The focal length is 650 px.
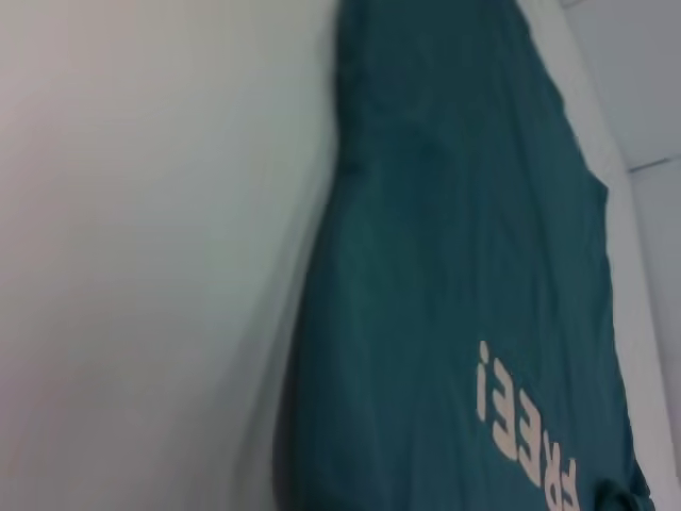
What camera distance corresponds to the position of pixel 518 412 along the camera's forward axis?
39.0cm

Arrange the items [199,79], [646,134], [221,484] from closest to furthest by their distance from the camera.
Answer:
[221,484]
[199,79]
[646,134]

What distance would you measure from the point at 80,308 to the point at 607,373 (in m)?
0.562

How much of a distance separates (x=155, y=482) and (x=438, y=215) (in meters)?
0.231

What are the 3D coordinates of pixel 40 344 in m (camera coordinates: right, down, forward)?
(-0.066, 0.019, 0.148)

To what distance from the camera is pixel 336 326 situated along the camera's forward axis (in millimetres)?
234

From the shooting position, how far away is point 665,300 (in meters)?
1.021

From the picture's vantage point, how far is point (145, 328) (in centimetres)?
17.4

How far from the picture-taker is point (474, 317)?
36.5cm

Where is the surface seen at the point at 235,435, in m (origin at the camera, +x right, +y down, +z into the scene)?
(-0.029, 0.052, 0.193)

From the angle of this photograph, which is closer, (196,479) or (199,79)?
(196,479)

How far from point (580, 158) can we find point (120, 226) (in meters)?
0.693

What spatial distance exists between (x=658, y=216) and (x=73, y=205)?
1.122 metres

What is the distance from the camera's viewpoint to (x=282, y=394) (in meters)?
0.215

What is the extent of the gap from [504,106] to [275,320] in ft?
1.255

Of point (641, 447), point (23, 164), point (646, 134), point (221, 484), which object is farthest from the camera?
point (646, 134)

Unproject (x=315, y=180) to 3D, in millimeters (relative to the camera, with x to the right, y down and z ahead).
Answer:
(-7, -33, 266)

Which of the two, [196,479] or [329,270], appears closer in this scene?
[196,479]

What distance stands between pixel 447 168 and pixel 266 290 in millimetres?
199

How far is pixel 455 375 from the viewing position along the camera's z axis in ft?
1.059

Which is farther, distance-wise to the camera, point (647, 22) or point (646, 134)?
point (646, 134)

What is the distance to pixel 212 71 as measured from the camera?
0.736ft

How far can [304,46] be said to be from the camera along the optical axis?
11.20 inches
